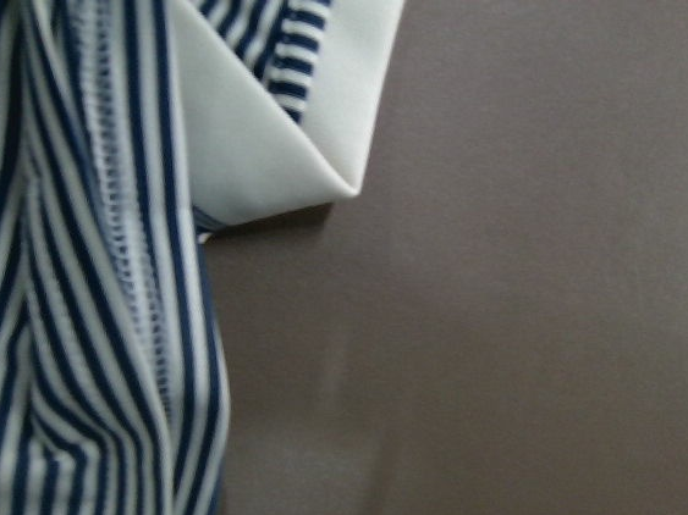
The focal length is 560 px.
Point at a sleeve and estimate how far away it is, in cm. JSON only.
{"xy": [280, 78], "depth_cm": 14.8}
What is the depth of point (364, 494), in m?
0.173
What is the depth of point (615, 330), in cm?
19.7
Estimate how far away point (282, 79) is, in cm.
14.8
